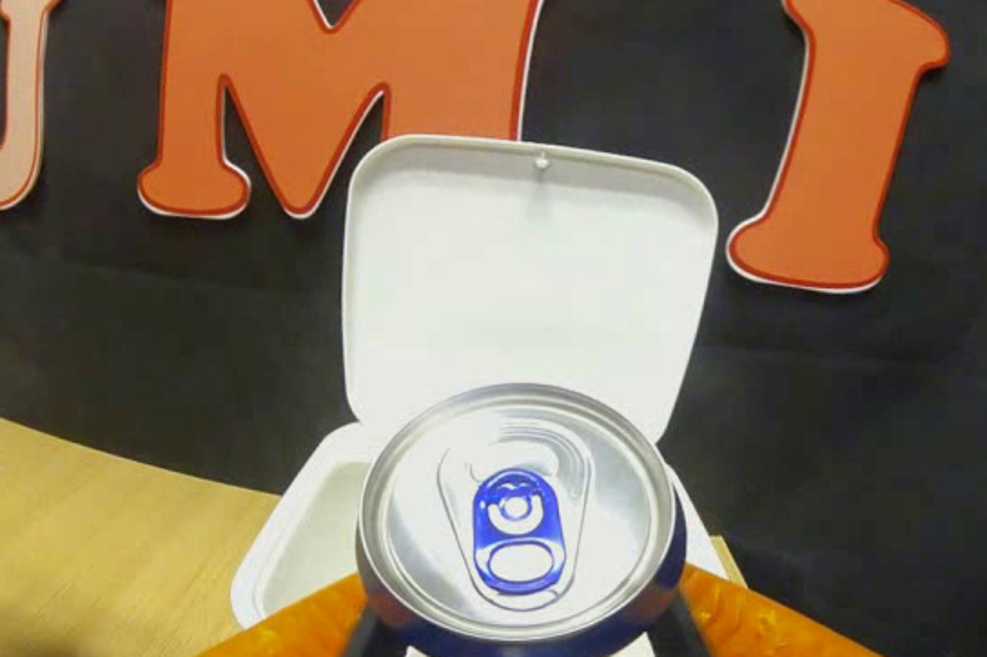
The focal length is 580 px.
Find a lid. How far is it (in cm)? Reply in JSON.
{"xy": [525, 245], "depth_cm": 28.6}
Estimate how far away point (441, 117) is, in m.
0.387
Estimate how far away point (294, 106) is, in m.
0.383
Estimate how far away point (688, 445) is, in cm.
55.1
